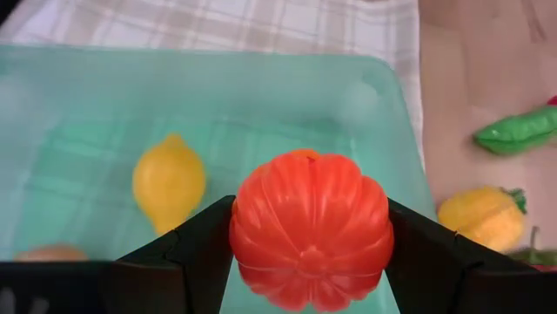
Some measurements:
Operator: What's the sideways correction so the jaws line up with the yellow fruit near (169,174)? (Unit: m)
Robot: 0.075 to the left
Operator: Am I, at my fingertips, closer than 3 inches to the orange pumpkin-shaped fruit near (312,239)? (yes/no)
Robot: Yes.
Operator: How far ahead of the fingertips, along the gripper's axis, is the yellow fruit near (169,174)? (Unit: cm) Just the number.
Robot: 5.3
